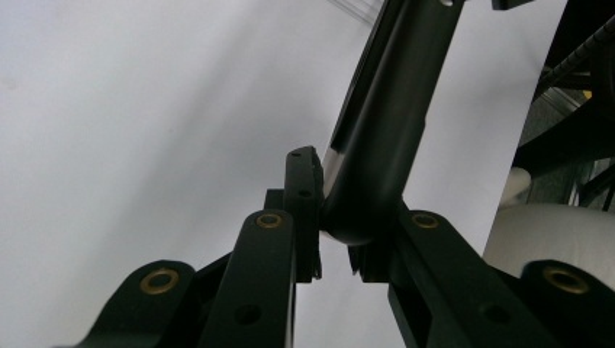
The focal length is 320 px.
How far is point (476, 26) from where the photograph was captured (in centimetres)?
30.8

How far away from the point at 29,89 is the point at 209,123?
11.0 centimetres

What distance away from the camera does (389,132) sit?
7.3 centimetres

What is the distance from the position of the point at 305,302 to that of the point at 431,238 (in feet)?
0.56

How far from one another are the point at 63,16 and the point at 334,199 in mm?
241

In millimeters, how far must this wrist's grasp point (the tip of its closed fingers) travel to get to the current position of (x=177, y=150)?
144

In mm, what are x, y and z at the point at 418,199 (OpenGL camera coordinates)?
(92, -21, -260)

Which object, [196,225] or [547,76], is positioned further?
[547,76]

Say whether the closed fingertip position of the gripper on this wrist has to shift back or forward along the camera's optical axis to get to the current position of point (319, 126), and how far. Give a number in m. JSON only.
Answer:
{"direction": "forward", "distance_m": 0.134}

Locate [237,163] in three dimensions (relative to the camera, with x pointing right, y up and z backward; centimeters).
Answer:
(-5.0, 0.8, -22.4)

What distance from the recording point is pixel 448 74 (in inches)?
11.39

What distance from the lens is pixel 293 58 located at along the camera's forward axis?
0.816 ft

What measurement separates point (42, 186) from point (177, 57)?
0.390 feet

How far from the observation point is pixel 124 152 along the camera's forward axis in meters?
0.20

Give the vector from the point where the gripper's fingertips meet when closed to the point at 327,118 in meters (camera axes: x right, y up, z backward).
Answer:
(0.005, 0.046, -0.136)

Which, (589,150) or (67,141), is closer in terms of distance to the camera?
(67,141)

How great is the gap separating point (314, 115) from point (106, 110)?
0.470 feet

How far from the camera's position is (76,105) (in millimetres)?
202

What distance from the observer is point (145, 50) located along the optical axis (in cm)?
22.0

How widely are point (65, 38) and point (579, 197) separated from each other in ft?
5.00

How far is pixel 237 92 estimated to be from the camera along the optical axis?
23.2 centimetres

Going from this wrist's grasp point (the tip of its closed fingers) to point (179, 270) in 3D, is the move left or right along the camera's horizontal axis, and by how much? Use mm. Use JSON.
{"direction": "left", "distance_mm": 35}

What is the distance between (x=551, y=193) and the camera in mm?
1186

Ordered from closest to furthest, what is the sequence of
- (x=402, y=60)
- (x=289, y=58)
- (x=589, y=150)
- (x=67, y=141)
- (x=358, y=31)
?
1. (x=402, y=60)
2. (x=67, y=141)
3. (x=289, y=58)
4. (x=358, y=31)
5. (x=589, y=150)

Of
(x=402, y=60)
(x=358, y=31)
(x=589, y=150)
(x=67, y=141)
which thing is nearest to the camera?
(x=402, y=60)

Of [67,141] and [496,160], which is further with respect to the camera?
[496,160]

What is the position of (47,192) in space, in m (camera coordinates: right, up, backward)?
(-0.159, -0.011, -0.190)
